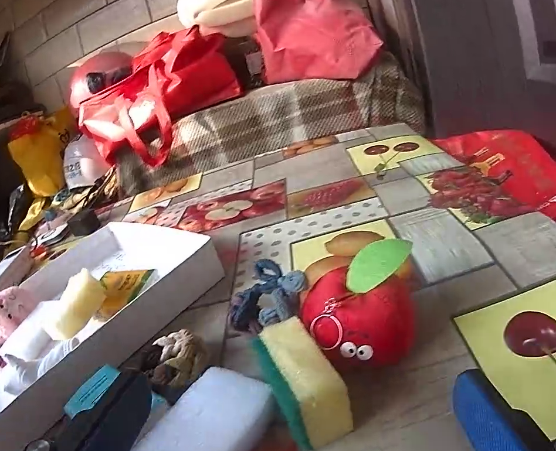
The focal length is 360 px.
distance pixel column 185, row 152 to pixel column 350, row 181 (centimetres) = 48.9
pixel column 260, row 231 depth (centimetres) = 40.3
the white foam block @ column 201, row 435 to pixel column 132, row 400 depth separation (centimetres) = 6.5
pixel of the green-yellow sponge = column 307, row 385
